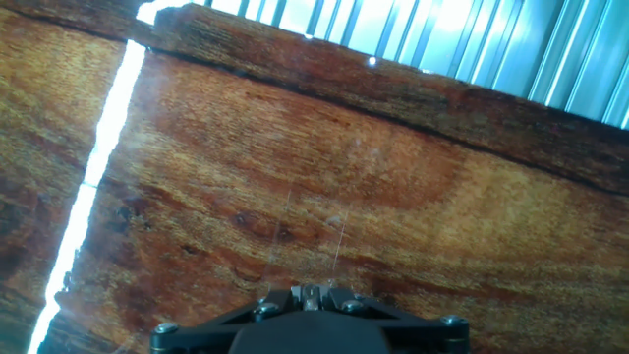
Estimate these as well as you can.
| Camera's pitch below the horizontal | 82 deg |
